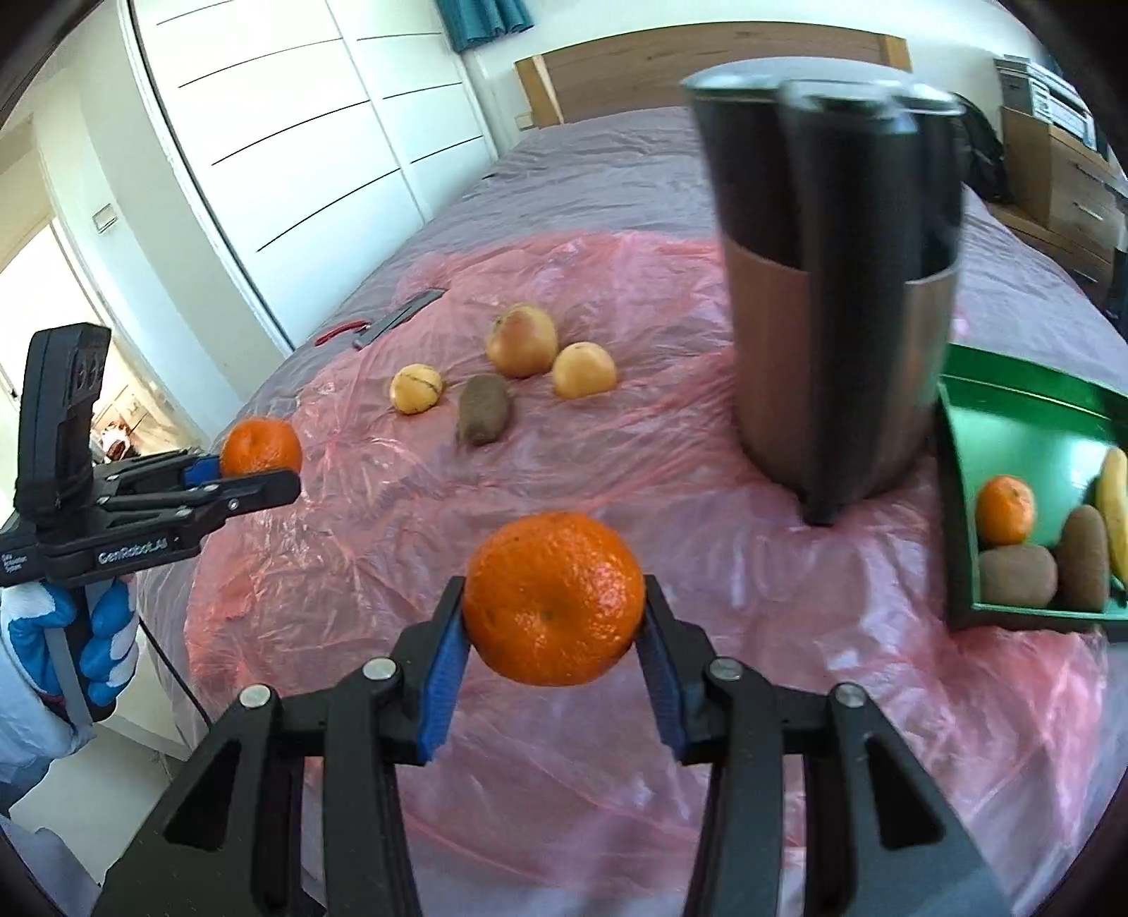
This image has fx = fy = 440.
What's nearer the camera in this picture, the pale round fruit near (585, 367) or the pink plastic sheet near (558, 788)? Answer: The pink plastic sheet is closer.
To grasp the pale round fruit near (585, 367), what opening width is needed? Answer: About 4.9 cm, judging by the image.
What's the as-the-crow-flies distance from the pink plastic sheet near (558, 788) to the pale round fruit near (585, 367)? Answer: Approximately 28.2 cm.
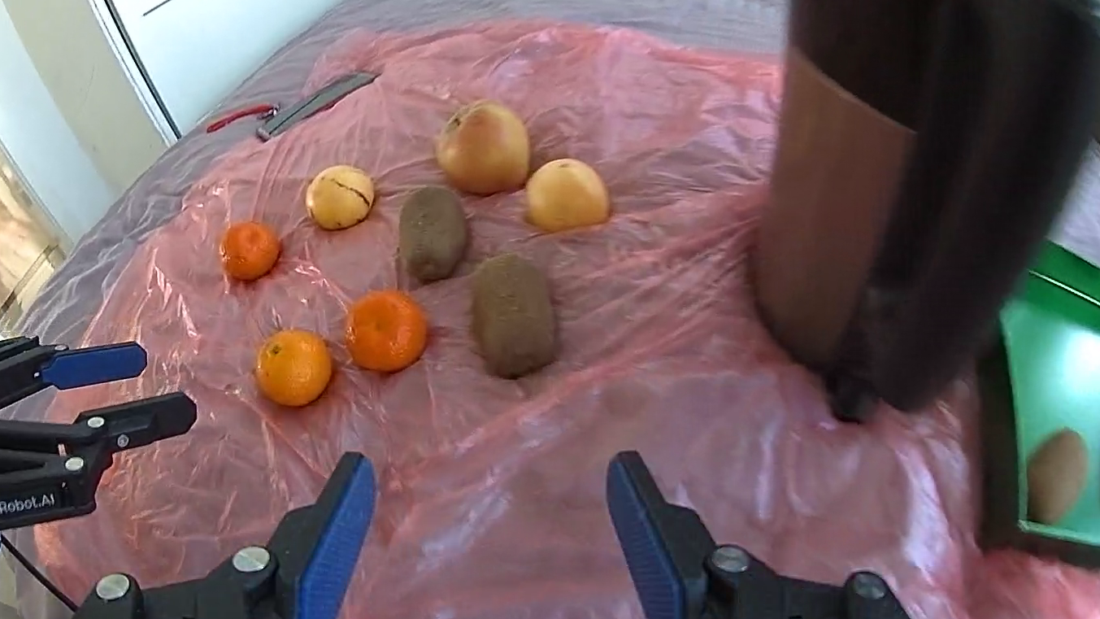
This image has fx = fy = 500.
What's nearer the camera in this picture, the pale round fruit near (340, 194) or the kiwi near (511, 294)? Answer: The kiwi is closer.
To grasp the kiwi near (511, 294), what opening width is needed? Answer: About 4.3 cm, judging by the image.
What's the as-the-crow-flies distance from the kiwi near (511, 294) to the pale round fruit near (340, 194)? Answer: Approximately 17.4 cm.
